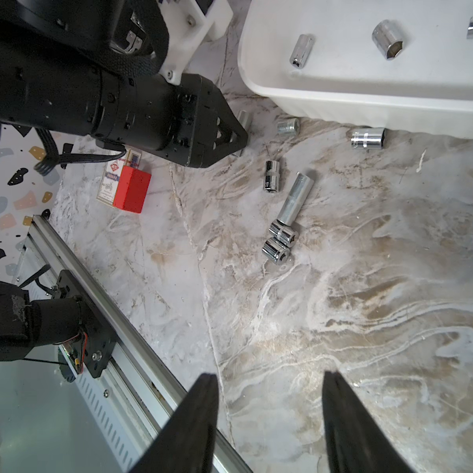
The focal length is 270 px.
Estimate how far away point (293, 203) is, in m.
0.26
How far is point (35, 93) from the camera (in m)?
0.14
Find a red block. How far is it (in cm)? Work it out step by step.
Position in the image: (133, 179)
Opposite edges: (126, 210), (137, 169)
Apparent size = √((137 − 126)² + (210 − 169)²) = 42 px
True size ≈ 5.8 cm
Distance from the camera = focal length × true size / apparent size = 270 × 5.8 / 42 = 37.3 cm
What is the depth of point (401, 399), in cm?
20.4
